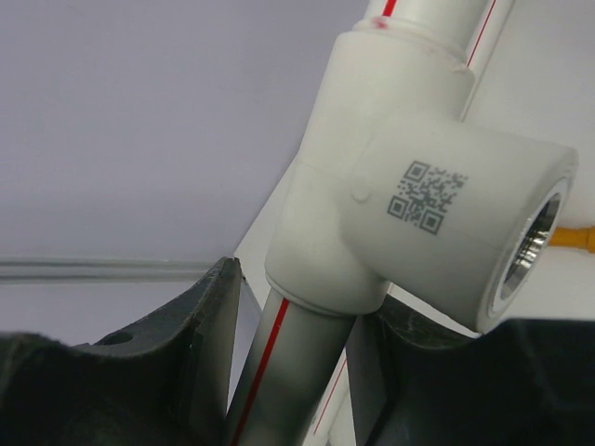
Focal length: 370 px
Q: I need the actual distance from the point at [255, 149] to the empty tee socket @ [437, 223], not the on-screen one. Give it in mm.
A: 580
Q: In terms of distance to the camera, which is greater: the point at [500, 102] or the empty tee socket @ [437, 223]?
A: point at [500, 102]
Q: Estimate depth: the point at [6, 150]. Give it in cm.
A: 43.6
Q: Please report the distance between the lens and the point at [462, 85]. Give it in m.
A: 0.078
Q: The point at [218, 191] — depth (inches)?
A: 25.6
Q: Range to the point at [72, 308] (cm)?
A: 56.5
